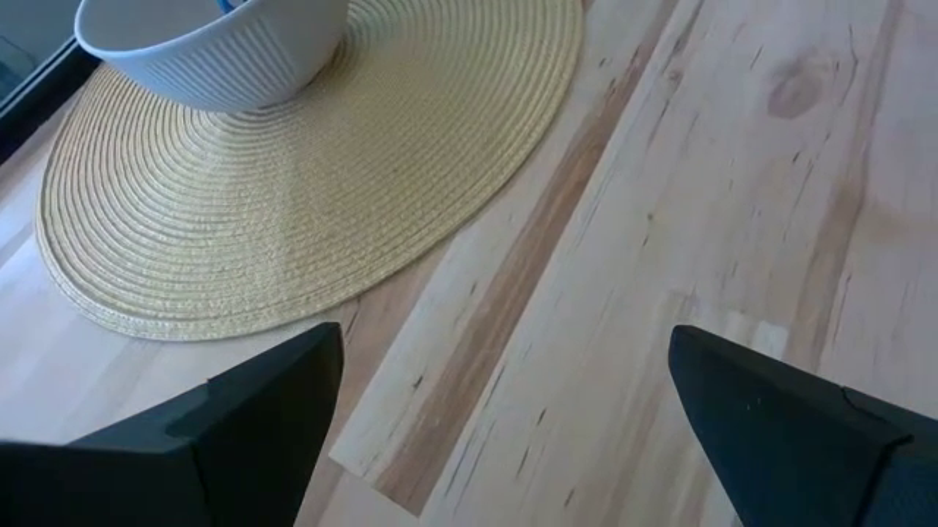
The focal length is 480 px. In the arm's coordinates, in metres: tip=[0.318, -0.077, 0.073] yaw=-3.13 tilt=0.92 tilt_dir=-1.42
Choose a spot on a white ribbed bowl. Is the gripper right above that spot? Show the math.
White ribbed bowl: pixel (226, 63)
Where the gripper would land: (541, 433)
Offset right in the picture ≈ -0.140 m
Offset up in the picture ≈ 0.171 m
Picture right, in the arm's axes = (cos(yaw), sin(yaw)) = (cos(-3.13), sin(-3.13)) = (-1.000, -0.012)
Picture up, in the arm's axes = (-sin(yaw), cos(yaw)) = (0.012, -1.000)
Move = offset right · picture right + offset up · picture up = -0.140 · (-1.000, -0.012) + 0.171 · (0.012, -1.000) = (0.142, -0.169) m
Target = tip + move = (0.318, -0.077) + (0.142, -0.169) = (0.460, -0.246) m
Length of the move = √(0.142² + (-0.169)²) = 0.221 m
Lined up (within 0.02 m)? 0.221 ≥ 0.02, so no
